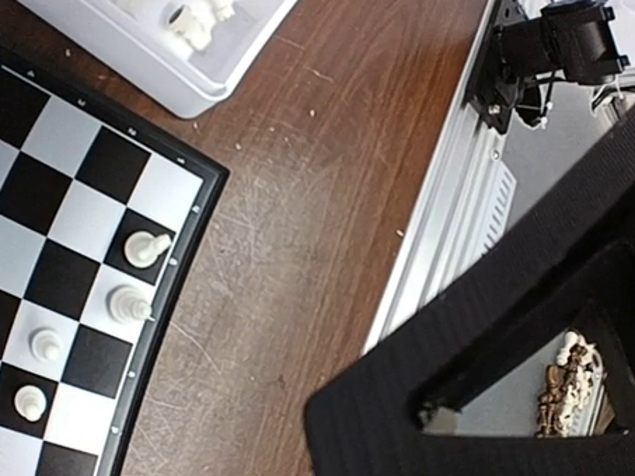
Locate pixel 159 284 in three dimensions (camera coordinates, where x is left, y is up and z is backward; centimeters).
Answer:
(8.4, -2.3, -24.0)

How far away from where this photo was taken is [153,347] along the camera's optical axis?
9.27 inches

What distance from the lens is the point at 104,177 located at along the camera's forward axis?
8.82 inches

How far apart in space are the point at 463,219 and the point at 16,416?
15.08 inches

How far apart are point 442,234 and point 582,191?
13.96 inches

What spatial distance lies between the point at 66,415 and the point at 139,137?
0.15m

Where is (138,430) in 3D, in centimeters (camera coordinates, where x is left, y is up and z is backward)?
(10.5, -10.7, -24.1)

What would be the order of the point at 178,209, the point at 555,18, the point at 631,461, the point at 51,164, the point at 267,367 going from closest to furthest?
1. the point at 631,461
2. the point at 51,164
3. the point at 178,209
4. the point at 267,367
5. the point at 555,18

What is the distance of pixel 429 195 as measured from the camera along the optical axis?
0.40 m

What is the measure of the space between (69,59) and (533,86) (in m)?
0.47

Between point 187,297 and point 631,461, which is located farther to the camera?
point 187,297

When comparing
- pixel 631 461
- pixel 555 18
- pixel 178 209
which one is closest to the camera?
pixel 631 461

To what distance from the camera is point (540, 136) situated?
1.739 feet

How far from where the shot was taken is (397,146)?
0.38 m

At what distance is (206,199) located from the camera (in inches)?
10.19

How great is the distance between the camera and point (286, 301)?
30.8 centimetres

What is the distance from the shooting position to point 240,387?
28.4 cm

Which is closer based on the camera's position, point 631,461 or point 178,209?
point 631,461

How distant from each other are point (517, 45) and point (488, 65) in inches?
1.58

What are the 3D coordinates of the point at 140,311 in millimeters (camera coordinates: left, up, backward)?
(90, -36, -228)

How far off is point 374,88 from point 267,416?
0.26m

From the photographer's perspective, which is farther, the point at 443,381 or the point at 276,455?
the point at 276,455

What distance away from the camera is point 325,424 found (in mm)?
61
